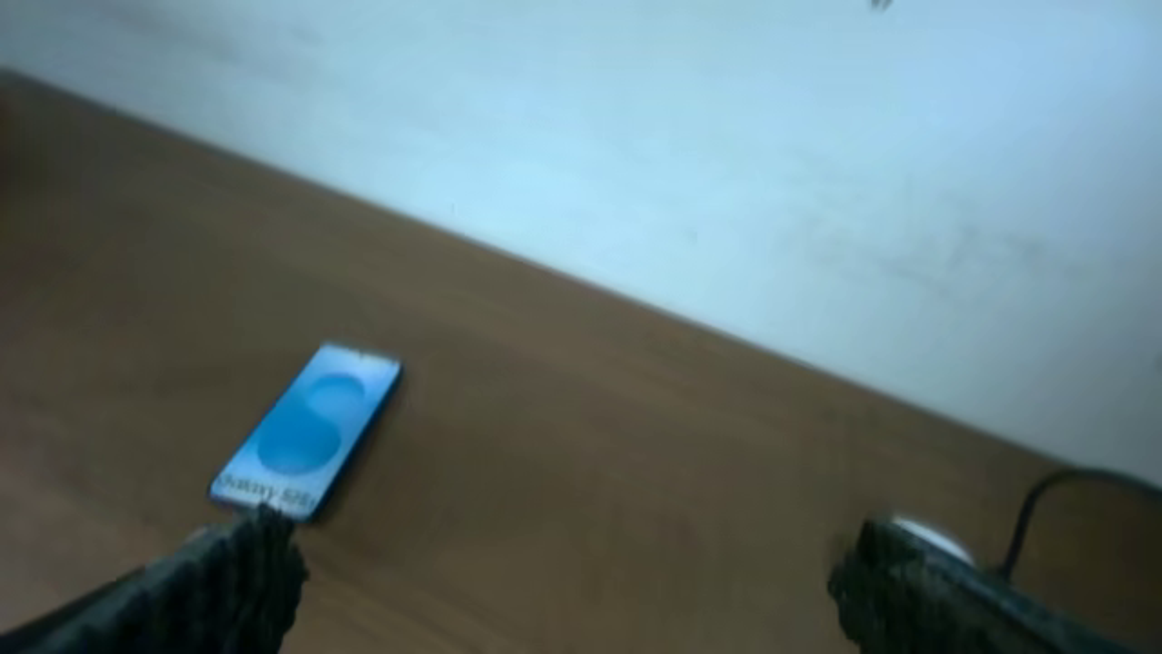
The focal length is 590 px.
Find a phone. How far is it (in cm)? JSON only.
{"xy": [284, 465], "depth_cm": 41.5}
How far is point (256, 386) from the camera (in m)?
0.470
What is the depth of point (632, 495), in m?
0.457
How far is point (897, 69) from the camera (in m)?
0.447
